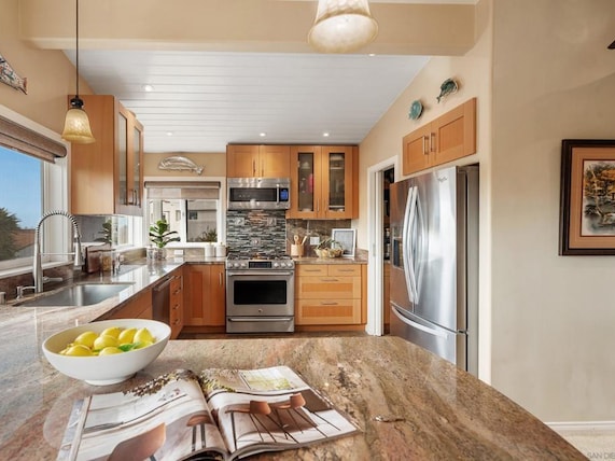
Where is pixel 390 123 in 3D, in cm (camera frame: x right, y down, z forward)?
(79, -103, 306)

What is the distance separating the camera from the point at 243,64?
7.30ft

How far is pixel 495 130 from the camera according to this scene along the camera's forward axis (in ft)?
5.72

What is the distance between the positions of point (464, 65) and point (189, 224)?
3.63 meters

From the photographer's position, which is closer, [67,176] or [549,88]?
[549,88]

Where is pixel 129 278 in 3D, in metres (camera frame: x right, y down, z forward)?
(-1.33, 0.36, 2.34)

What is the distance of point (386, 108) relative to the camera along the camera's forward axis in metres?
3.09

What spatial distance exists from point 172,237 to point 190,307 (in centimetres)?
118

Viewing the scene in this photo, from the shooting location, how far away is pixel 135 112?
298 centimetres

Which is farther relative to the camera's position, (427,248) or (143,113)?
(143,113)

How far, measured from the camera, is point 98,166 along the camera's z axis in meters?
2.23

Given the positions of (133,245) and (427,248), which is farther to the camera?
(133,245)

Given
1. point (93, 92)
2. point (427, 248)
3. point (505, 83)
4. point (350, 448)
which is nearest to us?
point (350, 448)

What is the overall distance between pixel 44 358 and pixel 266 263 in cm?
267

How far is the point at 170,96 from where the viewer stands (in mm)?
2653

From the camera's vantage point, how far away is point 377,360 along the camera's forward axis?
971 millimetres

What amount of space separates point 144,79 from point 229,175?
1655 millimetres

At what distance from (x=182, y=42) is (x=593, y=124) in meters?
2.29

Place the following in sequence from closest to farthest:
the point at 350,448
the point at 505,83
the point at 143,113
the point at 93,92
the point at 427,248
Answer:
the point at 350,448 < the point at 505,83 < the point at 427,248 < the point at 93,92 < the point at 143,113

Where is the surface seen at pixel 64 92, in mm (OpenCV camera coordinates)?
(-1652, -938, 2116)

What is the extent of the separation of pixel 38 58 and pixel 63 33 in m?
0.29

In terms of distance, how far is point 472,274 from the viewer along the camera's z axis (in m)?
1.86

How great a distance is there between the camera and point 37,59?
182 cm
